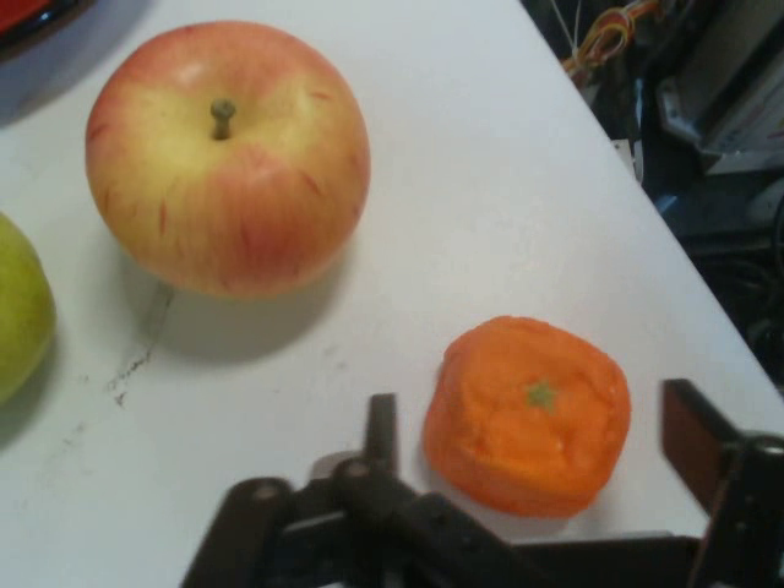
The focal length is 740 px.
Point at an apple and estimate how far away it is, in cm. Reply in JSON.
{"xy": [228, 159], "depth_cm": 18.1}
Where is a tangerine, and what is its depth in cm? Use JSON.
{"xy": [527, 414], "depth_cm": 20.2}
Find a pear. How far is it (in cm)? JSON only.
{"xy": [18, 306], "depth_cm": 20.4}
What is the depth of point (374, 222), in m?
0.26
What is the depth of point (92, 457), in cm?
23.8
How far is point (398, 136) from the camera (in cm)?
27.3
